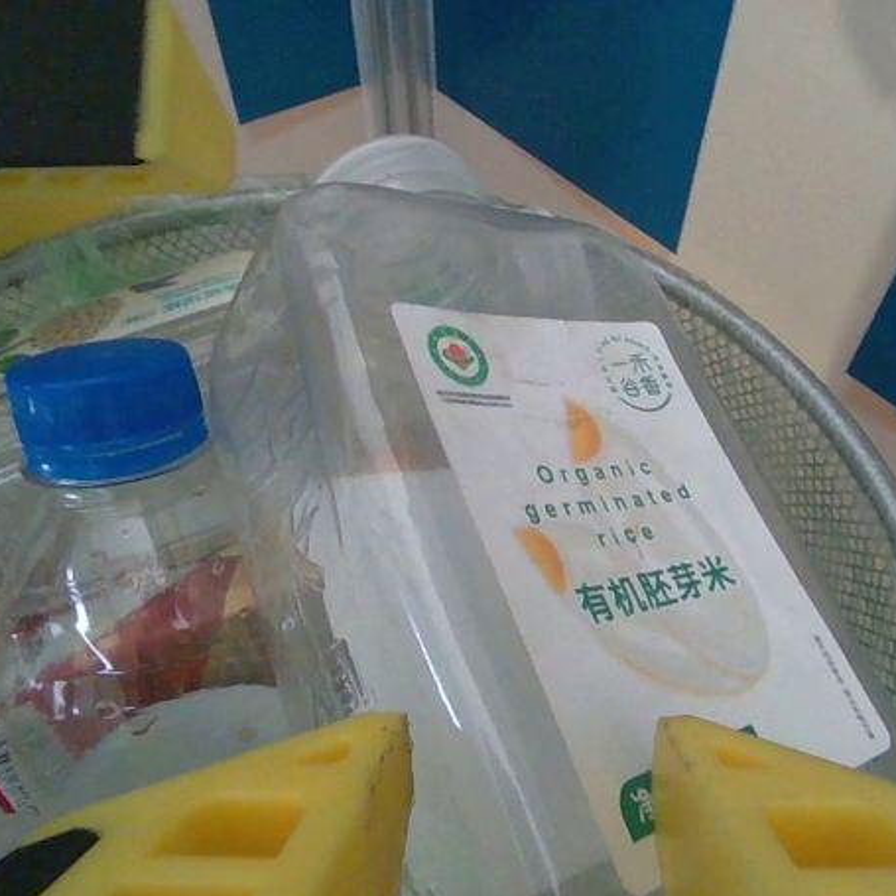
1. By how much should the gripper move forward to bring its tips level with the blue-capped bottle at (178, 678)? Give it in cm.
3.7 centimeters
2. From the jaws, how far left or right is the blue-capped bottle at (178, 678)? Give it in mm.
left: 63 millimeters
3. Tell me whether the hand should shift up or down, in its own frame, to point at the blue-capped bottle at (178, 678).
down
